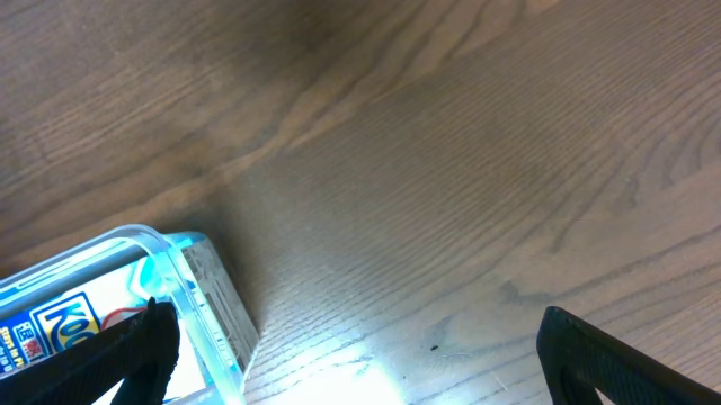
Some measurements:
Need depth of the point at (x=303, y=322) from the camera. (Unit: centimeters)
It's 29.4 cm away.
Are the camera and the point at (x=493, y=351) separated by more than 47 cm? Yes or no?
No.
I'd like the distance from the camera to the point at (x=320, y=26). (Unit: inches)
That's 11.5 in.
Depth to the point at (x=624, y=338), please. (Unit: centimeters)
30.2 cm or so.
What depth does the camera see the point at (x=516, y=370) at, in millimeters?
300 mm from the camera.
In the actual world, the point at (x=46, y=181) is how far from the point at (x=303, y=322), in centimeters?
Estimated: 23.1 cm.
